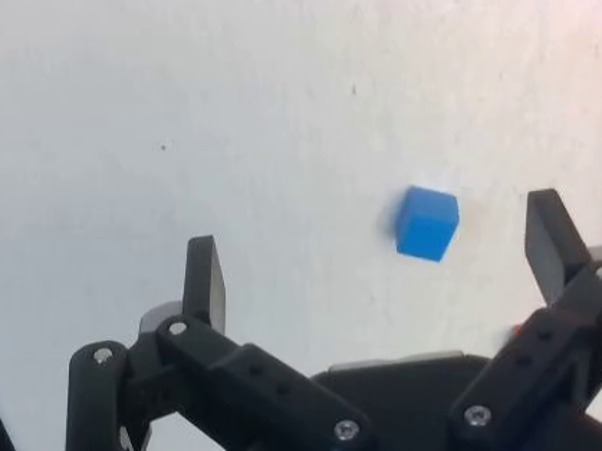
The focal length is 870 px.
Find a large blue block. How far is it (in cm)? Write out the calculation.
Pixel: (427, 216)
Opposite edges: (418, 255), (433, 191)
Apparent span = sqrt((433 - 418)^2 + (255 - 191)^2) = 66 px
Real span: about 3.9 cm
Depth = focal length * real span / apparent span = 870 * 3.9 / 66 = 51.4 cm
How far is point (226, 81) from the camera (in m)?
0.483
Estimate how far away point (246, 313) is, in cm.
59.5
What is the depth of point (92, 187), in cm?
53.6
